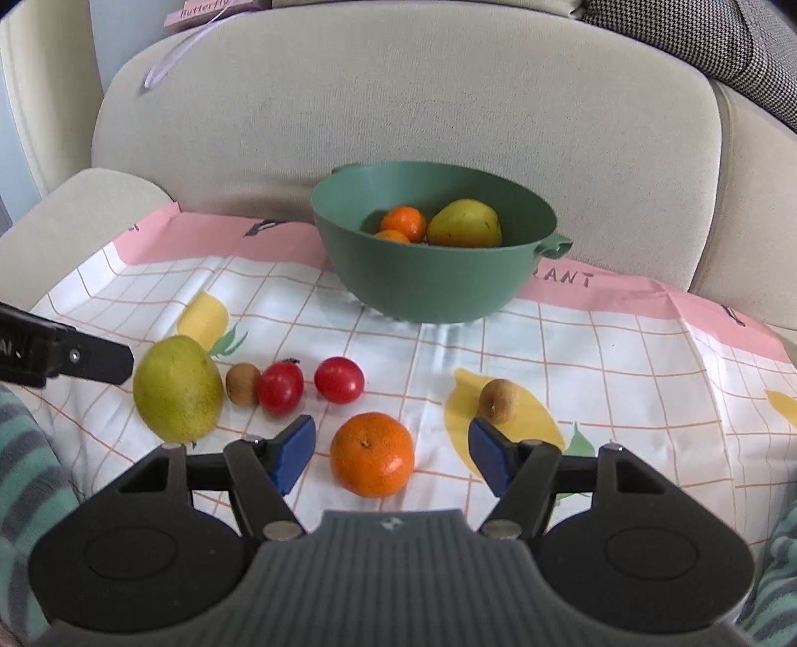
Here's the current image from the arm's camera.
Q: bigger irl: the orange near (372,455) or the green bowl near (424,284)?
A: The green bowl.
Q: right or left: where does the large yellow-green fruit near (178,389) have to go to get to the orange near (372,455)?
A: Right.
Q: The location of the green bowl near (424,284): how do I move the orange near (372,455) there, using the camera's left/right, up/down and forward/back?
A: Right by 2.9 cm / up by 9.1 cm / forward by 4.7 cm.
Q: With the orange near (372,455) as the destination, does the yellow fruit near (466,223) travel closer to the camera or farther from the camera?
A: Closer.
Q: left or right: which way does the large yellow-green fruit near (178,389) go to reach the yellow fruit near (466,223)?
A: Right.
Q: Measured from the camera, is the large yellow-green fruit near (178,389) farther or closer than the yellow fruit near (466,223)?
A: Closer.
